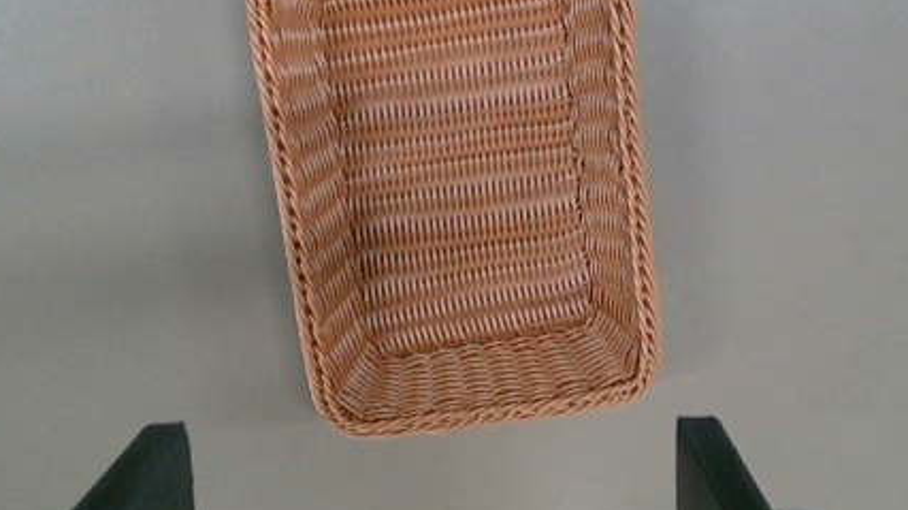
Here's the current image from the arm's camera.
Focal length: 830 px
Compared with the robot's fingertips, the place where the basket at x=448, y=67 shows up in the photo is higher.
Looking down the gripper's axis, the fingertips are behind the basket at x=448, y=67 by 43.4 centimetres.
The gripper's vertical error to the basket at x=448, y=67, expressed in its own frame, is 5.7 centimetres up.
